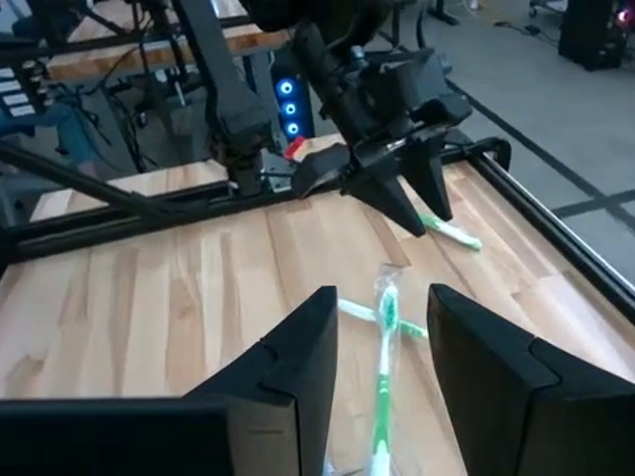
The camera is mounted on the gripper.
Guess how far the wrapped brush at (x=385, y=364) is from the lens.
roughly 44.0 cm
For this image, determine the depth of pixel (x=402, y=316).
roughly 48.4 cm
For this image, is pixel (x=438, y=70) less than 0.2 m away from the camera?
no
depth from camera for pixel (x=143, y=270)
roughly 60.2 cm
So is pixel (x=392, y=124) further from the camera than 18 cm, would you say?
yes
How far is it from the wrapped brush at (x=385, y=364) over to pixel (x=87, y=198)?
roughly 58.5 cm
